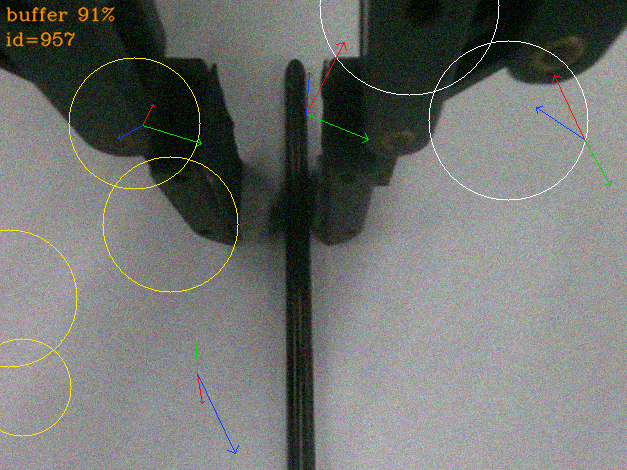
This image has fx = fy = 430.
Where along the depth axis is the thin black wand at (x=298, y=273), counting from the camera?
Depth: 0.099 meters.

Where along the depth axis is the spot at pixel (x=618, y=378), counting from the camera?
That's 0.093 meters.

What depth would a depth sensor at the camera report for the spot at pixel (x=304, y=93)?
About 0.112 meters.

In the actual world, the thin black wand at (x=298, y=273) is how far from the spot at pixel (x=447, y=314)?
Just about 0.036 meters.

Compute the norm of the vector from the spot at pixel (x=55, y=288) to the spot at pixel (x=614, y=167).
About 0.143 meters, straight-line.

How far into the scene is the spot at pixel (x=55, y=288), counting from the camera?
0.103 meters, roughly.

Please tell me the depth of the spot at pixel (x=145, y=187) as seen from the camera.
Roughly 0.110 meters from the viewpoint.

